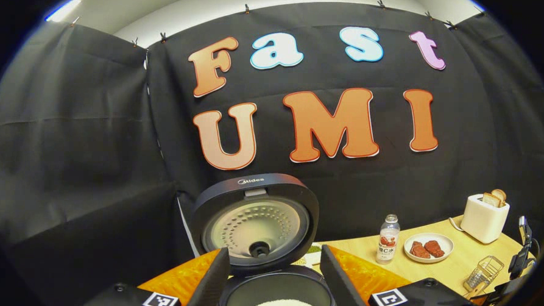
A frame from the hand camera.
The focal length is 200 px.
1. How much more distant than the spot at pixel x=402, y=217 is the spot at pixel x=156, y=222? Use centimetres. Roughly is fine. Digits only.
11
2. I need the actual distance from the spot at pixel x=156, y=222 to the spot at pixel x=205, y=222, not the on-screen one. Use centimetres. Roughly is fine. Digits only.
71
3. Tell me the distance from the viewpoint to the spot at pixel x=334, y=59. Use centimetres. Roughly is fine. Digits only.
69
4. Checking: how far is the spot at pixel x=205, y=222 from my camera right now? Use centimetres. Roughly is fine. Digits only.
27
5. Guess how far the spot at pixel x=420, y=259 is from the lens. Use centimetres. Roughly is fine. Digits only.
39
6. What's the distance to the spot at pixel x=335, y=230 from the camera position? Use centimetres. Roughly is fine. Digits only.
74
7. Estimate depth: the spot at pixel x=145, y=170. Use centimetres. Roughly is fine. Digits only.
79
